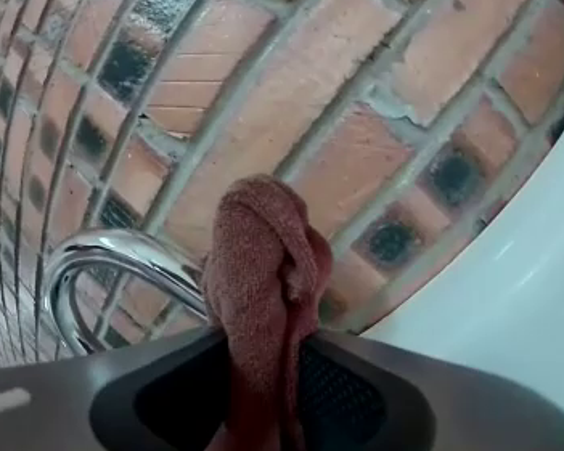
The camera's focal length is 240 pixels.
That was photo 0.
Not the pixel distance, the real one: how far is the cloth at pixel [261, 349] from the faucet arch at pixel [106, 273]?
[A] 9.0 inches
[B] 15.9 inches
[A]
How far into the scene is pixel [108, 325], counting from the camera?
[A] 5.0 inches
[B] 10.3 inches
[B]
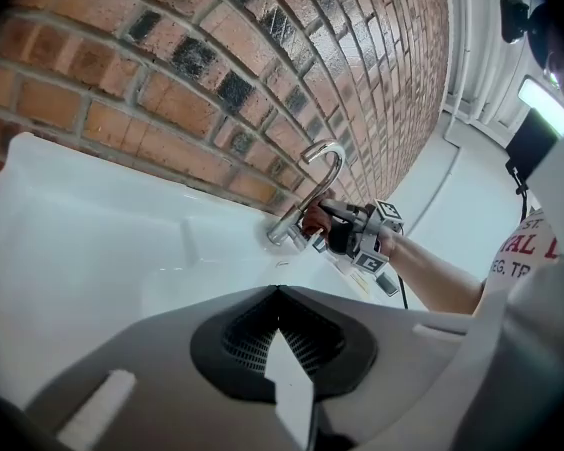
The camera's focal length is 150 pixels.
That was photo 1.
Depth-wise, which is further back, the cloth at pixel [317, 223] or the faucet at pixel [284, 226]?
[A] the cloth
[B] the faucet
[B]
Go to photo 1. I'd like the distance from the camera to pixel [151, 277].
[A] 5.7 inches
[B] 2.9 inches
[A]
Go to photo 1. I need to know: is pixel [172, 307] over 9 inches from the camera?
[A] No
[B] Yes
[A]
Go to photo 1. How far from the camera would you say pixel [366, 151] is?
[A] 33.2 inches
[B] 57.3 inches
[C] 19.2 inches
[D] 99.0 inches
[C]
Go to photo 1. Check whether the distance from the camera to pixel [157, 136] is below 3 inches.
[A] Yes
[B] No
[B]
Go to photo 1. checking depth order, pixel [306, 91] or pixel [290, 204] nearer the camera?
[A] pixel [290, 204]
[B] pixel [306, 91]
[B]
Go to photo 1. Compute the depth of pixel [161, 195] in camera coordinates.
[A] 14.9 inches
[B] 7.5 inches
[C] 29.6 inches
[B]
